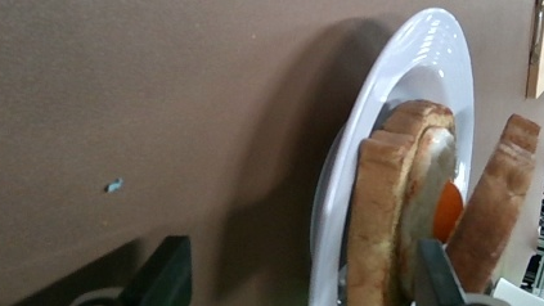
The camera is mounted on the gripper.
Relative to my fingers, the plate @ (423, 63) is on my right.
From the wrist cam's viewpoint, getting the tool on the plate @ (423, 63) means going up.
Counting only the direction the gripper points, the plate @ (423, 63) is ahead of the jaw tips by 10.9 cm.
